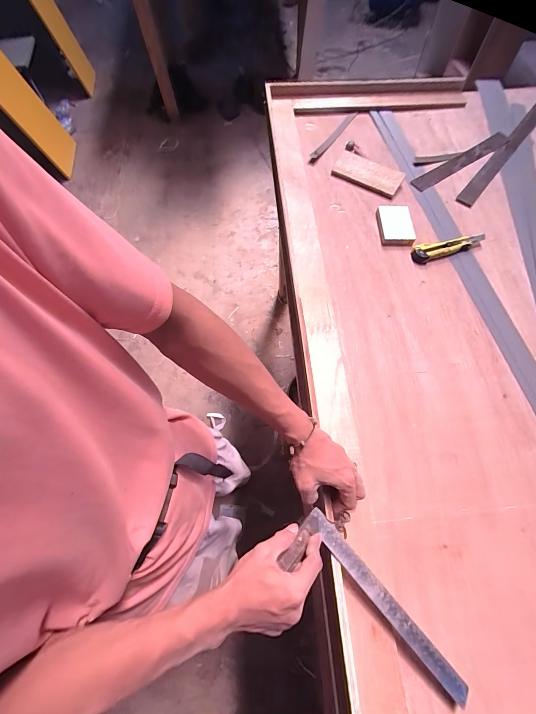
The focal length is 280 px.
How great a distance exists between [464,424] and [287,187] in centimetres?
70.0

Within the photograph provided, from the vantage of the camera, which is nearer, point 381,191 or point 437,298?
point 437,298

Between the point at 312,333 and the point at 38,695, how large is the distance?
22.20 inches

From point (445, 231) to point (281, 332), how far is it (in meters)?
0.94

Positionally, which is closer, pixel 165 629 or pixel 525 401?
pixel 165 629

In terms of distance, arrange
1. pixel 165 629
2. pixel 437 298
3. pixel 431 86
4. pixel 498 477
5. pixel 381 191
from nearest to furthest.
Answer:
pixel 165 629
pixel 498 477
pixel 437 298
pixel 381 191
pixel 431 86

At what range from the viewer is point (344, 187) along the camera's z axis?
2.571 feet

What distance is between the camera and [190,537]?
1.511ft

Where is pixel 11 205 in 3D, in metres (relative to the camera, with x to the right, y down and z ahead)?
(-0.156, -0.093, 0.179)

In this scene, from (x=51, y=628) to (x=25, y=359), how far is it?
0.30 m

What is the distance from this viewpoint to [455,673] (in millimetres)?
381

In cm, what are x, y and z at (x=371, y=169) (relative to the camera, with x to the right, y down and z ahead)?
(29.1, -52.5, 78.1)

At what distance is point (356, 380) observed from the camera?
1.826 ft

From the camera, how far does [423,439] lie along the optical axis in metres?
0.52

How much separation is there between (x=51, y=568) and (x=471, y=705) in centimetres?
56.7

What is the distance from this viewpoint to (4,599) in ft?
0.71

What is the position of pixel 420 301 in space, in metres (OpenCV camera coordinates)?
(0.350, -0.128, 0.635)

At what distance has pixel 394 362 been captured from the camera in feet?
1.88

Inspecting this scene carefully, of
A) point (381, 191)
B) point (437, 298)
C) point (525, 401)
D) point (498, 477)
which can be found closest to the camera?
point (498, 477)

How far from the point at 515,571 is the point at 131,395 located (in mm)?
625

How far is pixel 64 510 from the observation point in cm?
24.6

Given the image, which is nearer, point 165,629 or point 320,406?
point 165,629

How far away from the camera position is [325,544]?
41.3 cm
